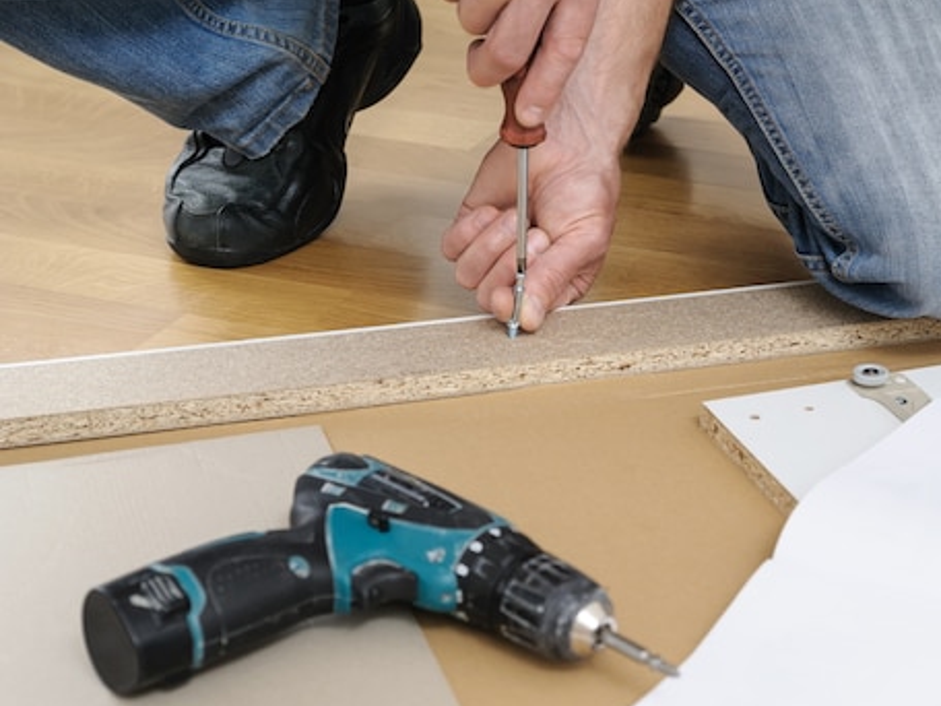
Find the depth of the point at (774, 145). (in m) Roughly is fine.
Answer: 1.22 meters
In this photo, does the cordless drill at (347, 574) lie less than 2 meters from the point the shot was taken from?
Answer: yep
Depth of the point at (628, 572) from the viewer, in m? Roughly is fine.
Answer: 0.99 meters
